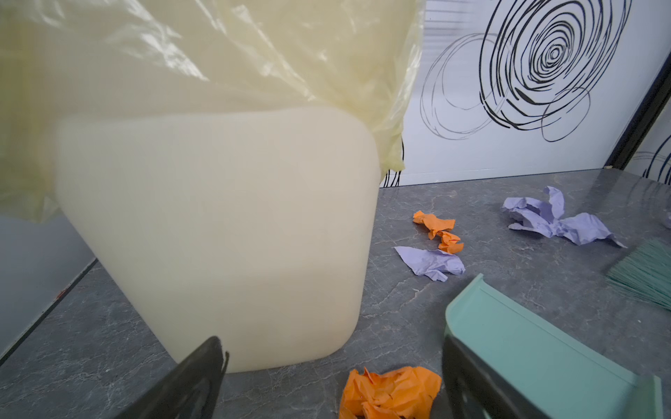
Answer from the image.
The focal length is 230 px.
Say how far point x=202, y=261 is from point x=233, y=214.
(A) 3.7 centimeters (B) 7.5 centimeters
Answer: A
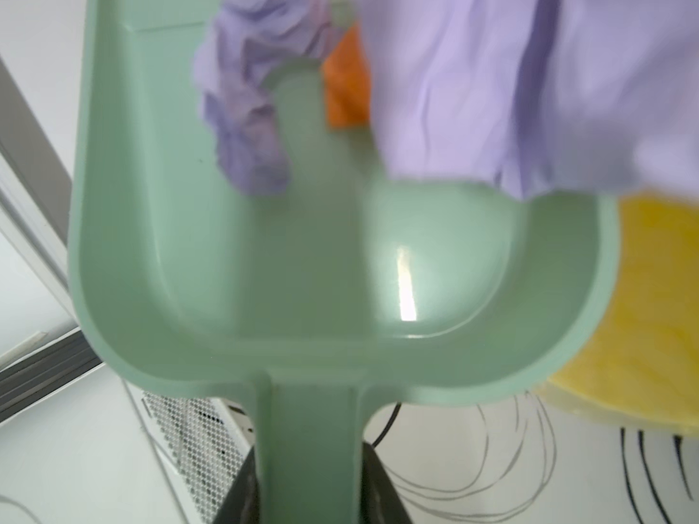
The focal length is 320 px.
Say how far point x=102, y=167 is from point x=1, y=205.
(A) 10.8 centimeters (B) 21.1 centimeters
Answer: B
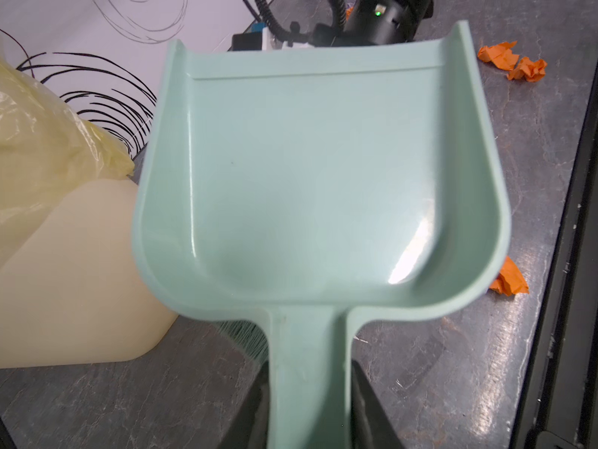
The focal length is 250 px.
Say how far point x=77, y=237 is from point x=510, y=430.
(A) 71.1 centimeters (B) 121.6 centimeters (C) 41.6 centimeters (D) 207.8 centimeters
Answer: C
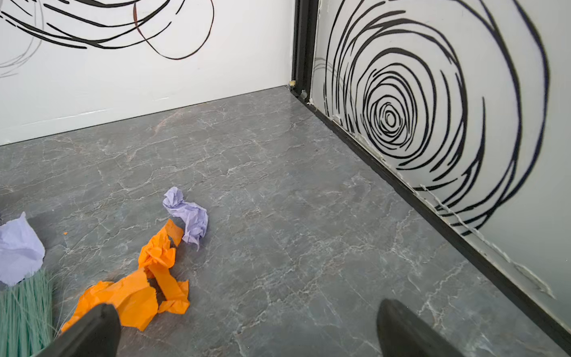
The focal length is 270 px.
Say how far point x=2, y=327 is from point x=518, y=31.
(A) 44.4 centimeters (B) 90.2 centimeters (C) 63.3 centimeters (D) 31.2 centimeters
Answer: A
